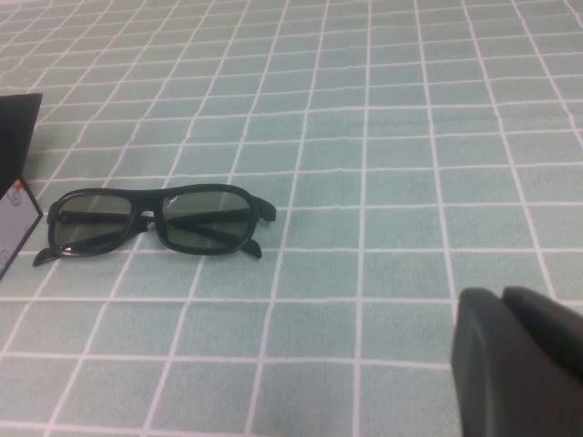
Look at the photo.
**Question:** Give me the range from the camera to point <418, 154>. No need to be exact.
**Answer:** Depth: 39 centimetres.

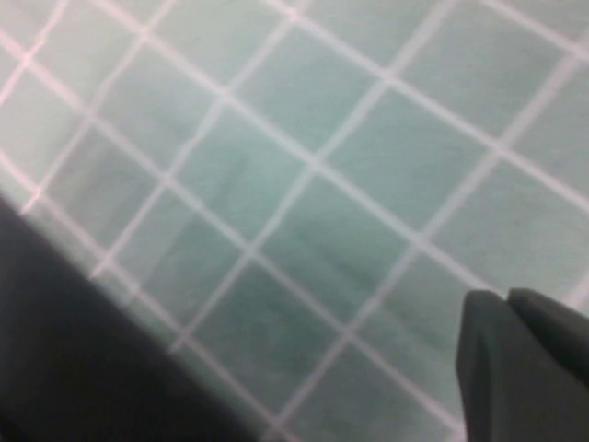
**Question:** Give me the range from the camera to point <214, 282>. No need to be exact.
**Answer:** Depth: 21 centimetres.

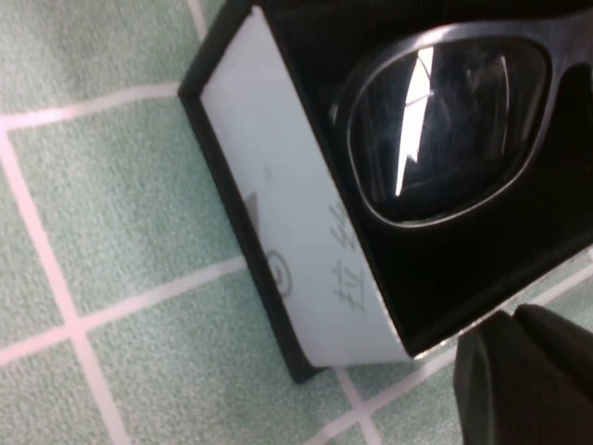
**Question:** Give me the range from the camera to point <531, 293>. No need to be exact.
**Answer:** Depth: 15 centimetres.

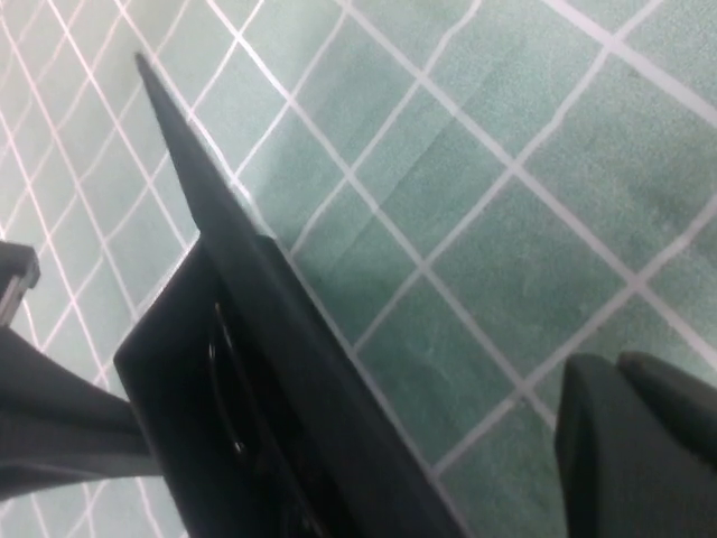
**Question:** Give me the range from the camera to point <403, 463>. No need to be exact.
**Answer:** Depth: 19 centimetres.

